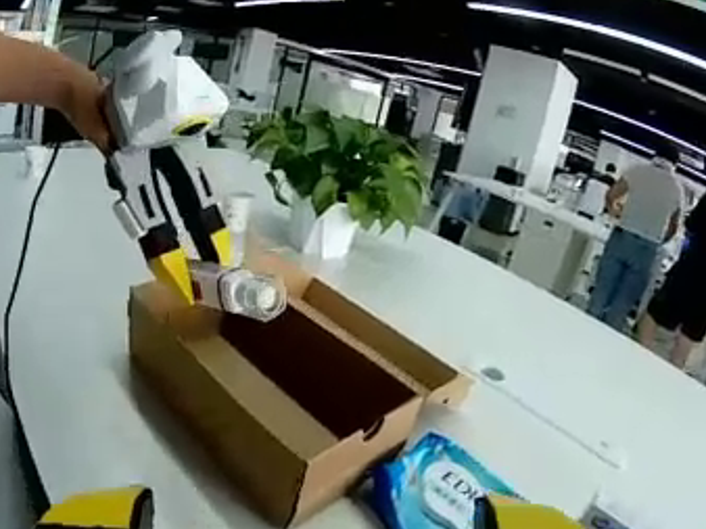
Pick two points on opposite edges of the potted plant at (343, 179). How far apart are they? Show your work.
Real span ≈ 25.2 cm
Endpoints: (315, 108), (363, 227)
Span in pixels = sqrt((363 - 315)^2 + (227 - 108)^2) = 128 px
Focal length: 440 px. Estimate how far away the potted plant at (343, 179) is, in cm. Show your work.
Depth = focal length * real span / span in pixels = 440 * 25.2 / 128 = 86.6 cm
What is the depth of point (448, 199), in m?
4.119
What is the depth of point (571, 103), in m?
4.866
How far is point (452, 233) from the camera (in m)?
4.173
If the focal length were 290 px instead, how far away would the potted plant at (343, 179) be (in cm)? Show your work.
Depth = focal length * real span / span in pixels = 290 * 25.2 / 128 = 57.1 cm
